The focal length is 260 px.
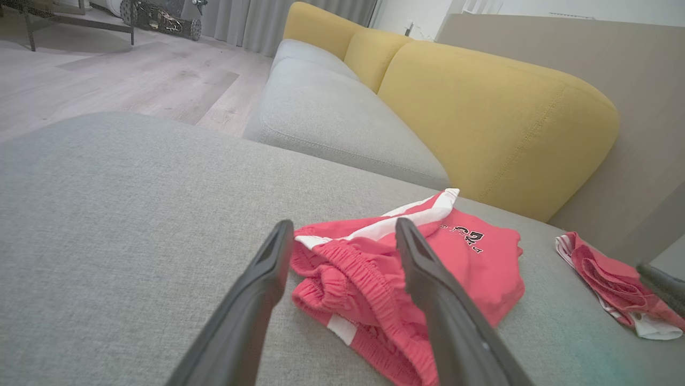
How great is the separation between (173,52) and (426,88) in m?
2.049

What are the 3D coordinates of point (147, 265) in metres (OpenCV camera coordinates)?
(-0.139, 0.043, 0.184)

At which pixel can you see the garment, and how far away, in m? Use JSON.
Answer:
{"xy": [465, 266], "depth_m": 0.241}

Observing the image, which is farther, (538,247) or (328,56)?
(328,56)

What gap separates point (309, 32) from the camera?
2475 mm

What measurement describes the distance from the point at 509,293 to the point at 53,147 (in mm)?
489

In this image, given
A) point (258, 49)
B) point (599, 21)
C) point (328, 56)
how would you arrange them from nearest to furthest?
point (599, 21), point (328, 56), point (258, 49)

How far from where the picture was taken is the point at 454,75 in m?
0.906

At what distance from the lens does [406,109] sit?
46.31 inches

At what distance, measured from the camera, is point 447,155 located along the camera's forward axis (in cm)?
84.9

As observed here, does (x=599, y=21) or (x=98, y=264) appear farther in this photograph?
(x=599, y=21)

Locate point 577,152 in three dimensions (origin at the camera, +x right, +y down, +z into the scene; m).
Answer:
(0.589, -0.132, 0.635)

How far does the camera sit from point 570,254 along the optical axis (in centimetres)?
43.7

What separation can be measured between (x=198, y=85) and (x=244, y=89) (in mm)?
335

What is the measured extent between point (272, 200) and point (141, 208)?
0.117m

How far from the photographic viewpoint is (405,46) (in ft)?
4.564

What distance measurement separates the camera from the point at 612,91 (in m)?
0.716

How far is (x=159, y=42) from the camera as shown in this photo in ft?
6.966
